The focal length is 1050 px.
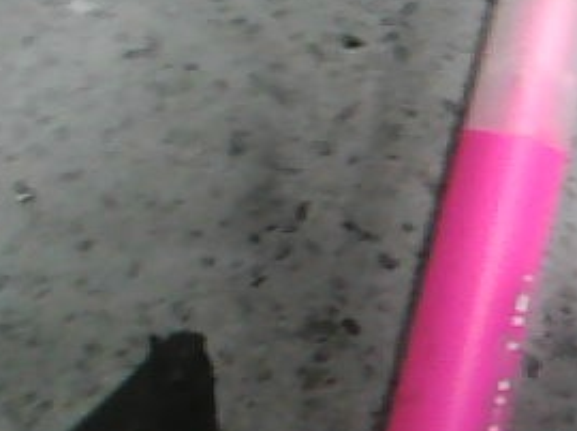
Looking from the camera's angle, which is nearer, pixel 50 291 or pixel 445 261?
pixel 445 261

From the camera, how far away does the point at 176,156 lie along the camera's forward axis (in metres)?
0.162

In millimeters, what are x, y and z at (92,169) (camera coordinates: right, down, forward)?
(-29, -7, 165)

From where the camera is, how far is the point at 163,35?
16.3 centimetres

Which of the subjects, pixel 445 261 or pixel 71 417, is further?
pixel 71 417

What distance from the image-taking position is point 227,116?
0.528 feet

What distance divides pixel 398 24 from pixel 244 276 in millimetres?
44

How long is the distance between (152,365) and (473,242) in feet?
0.170

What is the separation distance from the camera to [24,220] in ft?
0.547

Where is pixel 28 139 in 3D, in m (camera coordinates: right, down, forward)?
(-0.039, -0.012, 0.167)

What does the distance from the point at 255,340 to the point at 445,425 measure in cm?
3.3

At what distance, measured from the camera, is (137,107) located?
164 millimetres

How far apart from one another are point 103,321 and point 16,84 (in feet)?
0.127

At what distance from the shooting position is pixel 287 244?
0.520 feet

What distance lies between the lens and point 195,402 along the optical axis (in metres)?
0.103

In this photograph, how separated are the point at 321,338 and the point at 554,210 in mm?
39

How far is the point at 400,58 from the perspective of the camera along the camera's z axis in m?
0.156

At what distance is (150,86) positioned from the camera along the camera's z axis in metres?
0.164

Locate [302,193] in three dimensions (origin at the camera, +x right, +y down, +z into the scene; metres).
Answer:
(0.002, -0.003, 0.158)

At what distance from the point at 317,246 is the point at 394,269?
1.2 cm

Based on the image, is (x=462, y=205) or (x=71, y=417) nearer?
(x=462, y=205)
